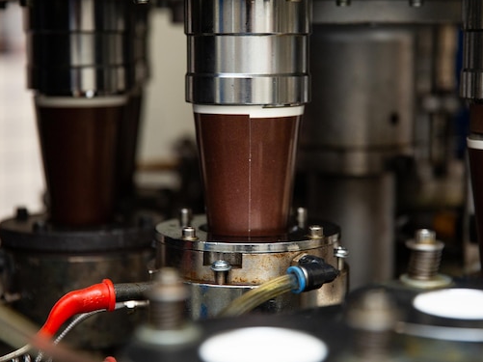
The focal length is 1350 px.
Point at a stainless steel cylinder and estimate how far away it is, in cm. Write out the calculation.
Pixel: (359, 98)
Edge pixels: (343, 174), (372, 29)
Apparent size = √((372 - 343)² + (174 - 29)²) = 148 px
Actual size ≈ 13.9 cm
Distance = focal length · actual size / apparent size = 1350 · 13.9 / 148 = 126.8 cm
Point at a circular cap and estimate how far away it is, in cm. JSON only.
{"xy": [464, 304], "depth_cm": 80.2}
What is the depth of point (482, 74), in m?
0.954
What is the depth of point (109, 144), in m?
1.156
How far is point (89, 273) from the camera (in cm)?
110.8
